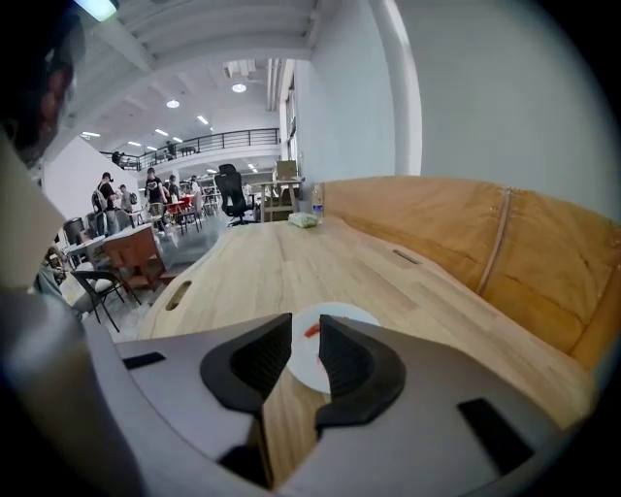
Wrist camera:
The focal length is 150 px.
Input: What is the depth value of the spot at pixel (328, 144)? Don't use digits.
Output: one hundred twenty-four centimetres
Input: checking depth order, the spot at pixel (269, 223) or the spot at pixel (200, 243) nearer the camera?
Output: the spot at pixel (269, 223)
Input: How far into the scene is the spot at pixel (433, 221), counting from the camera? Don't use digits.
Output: forty centimetres
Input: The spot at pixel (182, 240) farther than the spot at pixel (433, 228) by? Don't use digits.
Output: two hundred twenty-two centimetres
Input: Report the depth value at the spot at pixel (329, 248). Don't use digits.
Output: fifty-five centimetres
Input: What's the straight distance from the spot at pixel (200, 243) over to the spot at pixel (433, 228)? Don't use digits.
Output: three hundred nineteen centimetres
